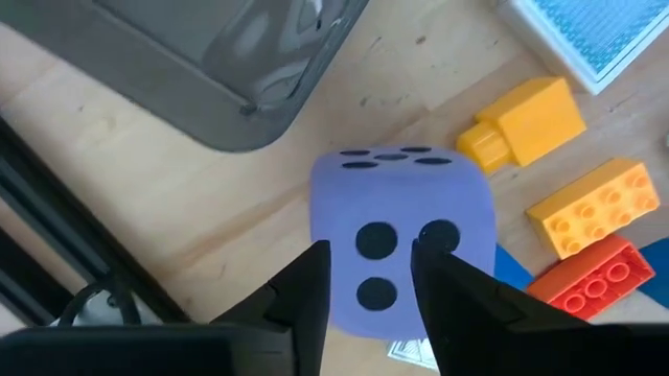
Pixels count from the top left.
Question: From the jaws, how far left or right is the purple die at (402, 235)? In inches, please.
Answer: That's 0.6 in right.

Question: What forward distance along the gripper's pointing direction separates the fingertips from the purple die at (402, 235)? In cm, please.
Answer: I'd say 2.1 cm.

